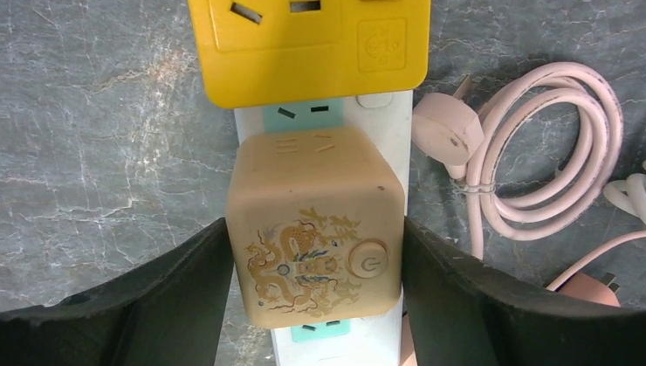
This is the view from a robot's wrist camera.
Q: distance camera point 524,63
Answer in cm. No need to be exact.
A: About 20 cm from the camera.
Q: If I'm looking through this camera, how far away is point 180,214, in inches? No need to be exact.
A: Somewhere near 8 in.
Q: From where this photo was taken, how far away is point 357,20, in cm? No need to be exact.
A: 9 cm.
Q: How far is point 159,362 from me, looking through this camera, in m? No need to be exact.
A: That's 0.08 m.
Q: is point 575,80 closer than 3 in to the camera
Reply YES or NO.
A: NO.
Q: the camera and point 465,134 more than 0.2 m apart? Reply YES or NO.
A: NO.
